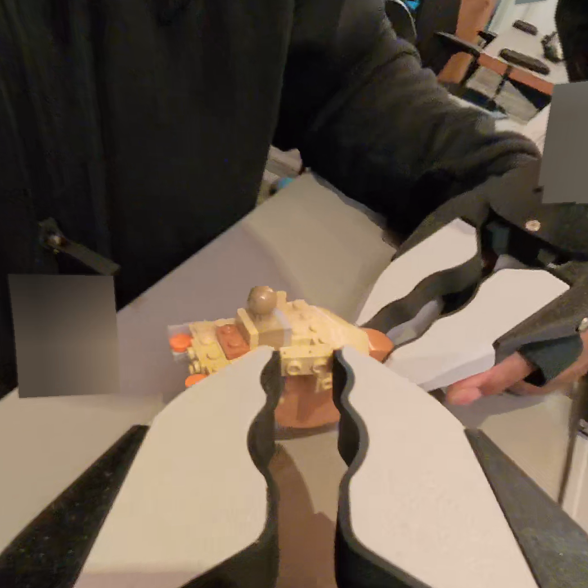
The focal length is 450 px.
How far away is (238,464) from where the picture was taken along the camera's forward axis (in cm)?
8.1

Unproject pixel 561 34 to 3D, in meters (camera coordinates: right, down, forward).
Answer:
(0.098, -0.089, 0.183)

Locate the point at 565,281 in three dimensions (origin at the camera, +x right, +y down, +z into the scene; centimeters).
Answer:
(11.2, -0.2, 18.6)

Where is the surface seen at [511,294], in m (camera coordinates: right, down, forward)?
(0.091, 0.003, 0.189)

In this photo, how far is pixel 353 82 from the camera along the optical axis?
0.375 metres

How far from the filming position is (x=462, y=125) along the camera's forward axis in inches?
13.47

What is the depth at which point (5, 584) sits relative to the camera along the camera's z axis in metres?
0.058

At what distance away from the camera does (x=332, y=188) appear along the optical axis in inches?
16.93

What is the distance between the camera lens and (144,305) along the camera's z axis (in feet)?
0.848

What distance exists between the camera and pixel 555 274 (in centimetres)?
19.0

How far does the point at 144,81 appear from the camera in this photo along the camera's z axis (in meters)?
0.246

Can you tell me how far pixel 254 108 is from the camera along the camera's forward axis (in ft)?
1.024
